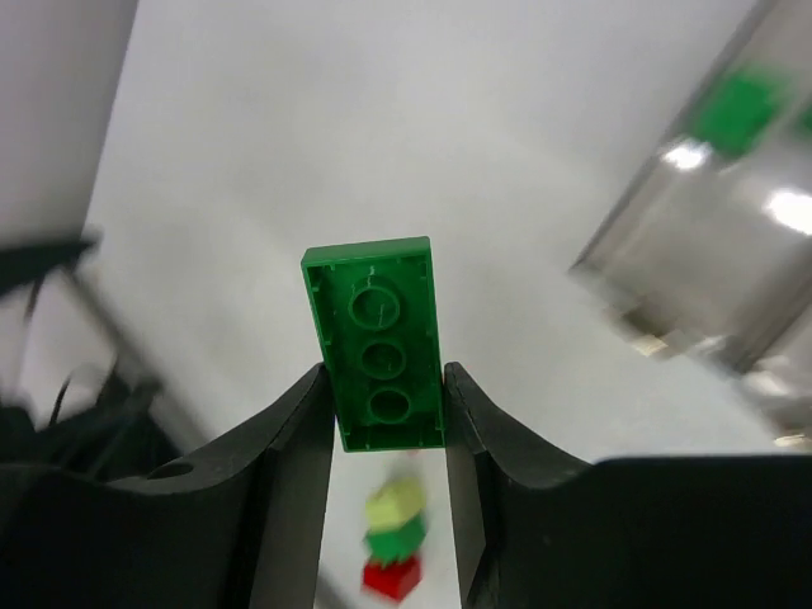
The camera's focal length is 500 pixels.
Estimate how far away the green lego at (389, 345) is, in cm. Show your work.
Real span ≈ 3.1 cm
Opposite edges: (323, 352), (438, 341)
Span in the image = √((438 − 323)² + (352 − 341)²) = 116 px
Depth = focal length × real span / span in the image = 500 × 3.1 / 116 = 13.4 cm
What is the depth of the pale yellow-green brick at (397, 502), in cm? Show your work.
Real span ≈ 4.4 cm
Opposite edges: (367, 518), (422, 490)
Span in the image = √((422 − 367)² + (518 − 490)²) = 62 px
Depth = focal length × real span / span in the image = 500 × 4.4 / 62 = 35.5 cm
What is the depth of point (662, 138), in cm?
25.6
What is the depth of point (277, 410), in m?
0.10
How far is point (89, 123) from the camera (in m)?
0.61
